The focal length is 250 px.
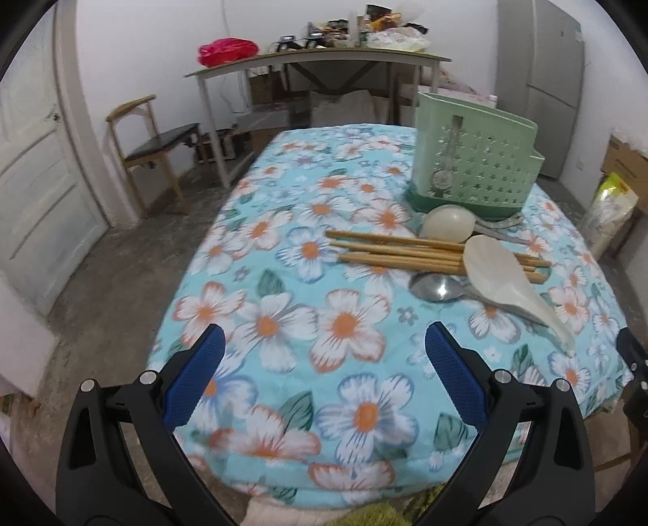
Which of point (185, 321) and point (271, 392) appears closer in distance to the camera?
point (271, 392)

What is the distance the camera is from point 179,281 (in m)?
0.881

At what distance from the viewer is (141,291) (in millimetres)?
845

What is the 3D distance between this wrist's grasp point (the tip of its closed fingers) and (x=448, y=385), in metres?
0.072

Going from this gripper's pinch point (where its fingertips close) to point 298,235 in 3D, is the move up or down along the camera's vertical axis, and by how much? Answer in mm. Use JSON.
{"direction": "up", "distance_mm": 57}

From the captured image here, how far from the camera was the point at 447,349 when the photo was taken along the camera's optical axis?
0.278 feet

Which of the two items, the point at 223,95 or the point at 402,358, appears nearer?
the point at 402,358

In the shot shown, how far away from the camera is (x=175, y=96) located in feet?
4.102

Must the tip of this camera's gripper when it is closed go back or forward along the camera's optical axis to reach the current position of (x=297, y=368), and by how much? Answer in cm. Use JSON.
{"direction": "forward", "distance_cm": 3.6}

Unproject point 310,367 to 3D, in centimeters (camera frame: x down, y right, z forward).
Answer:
(8.0, -1.0, 16.7)

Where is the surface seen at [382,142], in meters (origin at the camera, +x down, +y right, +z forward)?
(-0.214, 0.106, 0.418)

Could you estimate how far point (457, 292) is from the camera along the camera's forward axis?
0.662 ft

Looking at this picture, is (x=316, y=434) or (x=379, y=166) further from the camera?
(x=379, y=166)

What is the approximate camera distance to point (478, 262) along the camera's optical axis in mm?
208

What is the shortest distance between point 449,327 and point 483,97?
234.1cm

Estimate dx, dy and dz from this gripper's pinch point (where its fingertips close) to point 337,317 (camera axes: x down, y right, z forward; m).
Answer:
(0.012, 0.010, 0.064)

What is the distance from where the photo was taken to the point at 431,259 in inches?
8.90

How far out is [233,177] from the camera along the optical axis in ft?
4.679

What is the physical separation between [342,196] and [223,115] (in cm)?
194.4

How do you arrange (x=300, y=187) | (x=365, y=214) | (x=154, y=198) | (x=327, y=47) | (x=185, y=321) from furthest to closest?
(x=154, y=198)
(x=327, y=47)
(x=300, y=187)
(x=365, y=214)
(x=185, y=321)

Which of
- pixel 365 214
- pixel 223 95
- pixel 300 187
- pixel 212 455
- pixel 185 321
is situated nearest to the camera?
pixel 212 455

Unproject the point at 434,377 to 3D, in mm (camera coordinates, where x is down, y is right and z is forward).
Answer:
(87, 79, 153)

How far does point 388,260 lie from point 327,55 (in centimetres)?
99.4

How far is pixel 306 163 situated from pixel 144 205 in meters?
1.344

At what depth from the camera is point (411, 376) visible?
15.6cm

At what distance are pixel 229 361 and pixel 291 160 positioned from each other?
345 mm

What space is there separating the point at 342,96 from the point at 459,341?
1.559 meters
